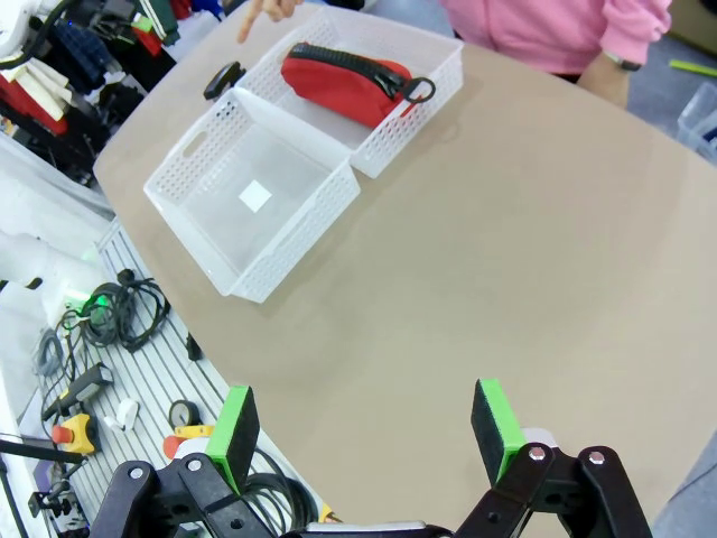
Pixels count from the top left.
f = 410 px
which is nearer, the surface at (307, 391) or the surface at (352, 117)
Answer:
surface at (307, 391)
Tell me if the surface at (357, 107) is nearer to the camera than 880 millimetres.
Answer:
yes
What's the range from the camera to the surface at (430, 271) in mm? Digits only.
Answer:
441
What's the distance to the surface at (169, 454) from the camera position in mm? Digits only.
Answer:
514
